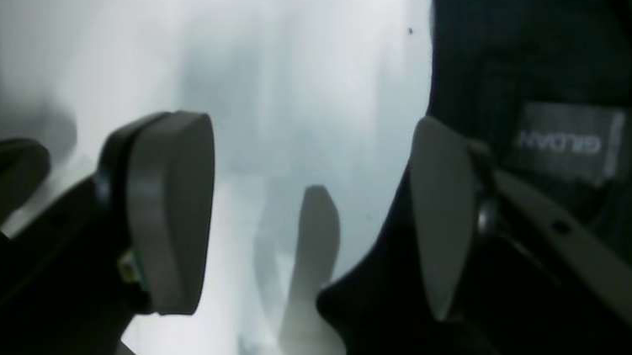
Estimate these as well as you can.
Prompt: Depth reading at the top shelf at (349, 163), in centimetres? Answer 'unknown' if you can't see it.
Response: unknown

Prompt: the spot at pixel (65, 114) or the T-shirt at (608, 39) nearer to camera
Answer 'unknown' if you can't see it.
Response: That's the T-shirt at (608, 39).

Prompt: Estimate how far from the lens the spot at pixel (341, 246) is. I need it in centimetres.
Response: I'd estimate 22.7 centimeters.

